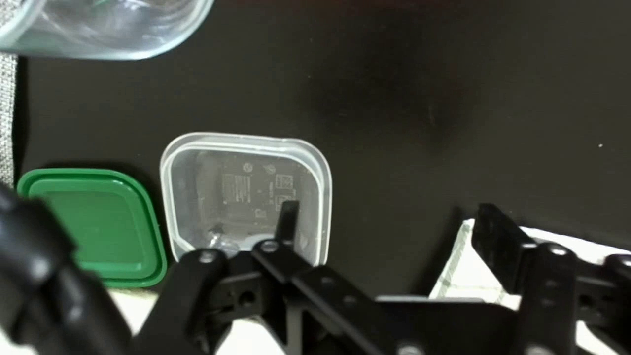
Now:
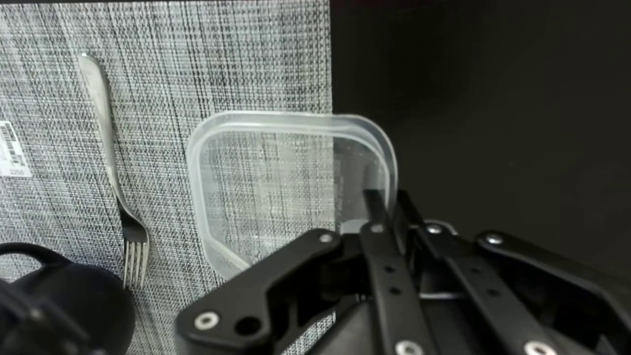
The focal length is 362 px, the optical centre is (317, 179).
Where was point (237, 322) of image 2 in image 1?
on the gripper
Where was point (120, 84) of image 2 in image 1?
out of view
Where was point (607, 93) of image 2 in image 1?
out of view
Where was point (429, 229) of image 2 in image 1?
on the gripper
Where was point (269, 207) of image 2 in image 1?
out of view
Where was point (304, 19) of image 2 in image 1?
out of view
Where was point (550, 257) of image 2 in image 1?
on the gripper
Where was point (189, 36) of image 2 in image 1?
out of view
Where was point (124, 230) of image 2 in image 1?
out of view
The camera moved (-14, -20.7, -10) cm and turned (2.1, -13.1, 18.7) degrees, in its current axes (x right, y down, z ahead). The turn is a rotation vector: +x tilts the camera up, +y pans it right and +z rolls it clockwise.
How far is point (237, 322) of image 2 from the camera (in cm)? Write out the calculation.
In image 1: it moves with the camera, so can't triangulate
Depth ~ 8.5 cm
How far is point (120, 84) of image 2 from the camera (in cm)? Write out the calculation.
In image 1: out of view, so can't triangulate
Depth ~ 23.4 cm
